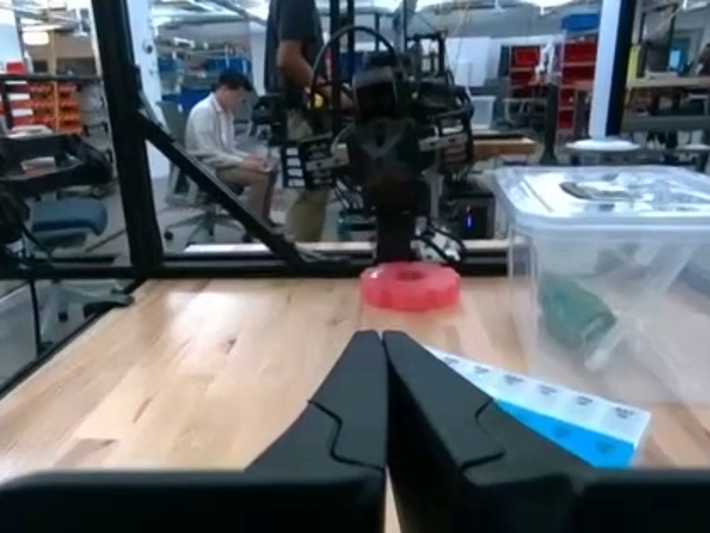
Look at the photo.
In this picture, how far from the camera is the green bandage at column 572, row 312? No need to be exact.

0.46 m

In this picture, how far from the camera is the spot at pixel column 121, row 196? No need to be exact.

0.76 m

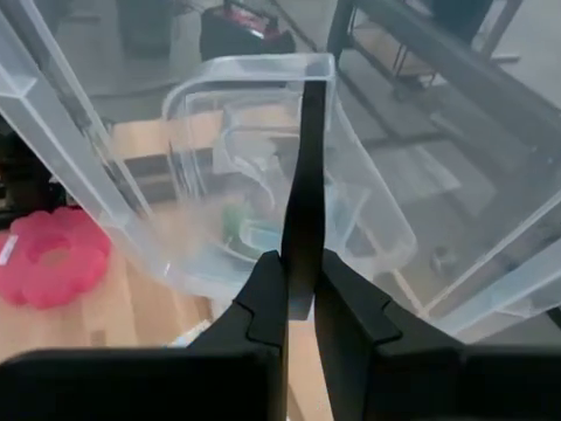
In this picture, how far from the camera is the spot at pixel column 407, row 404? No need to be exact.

0.05 m

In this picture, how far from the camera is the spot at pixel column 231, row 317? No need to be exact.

0.07 m

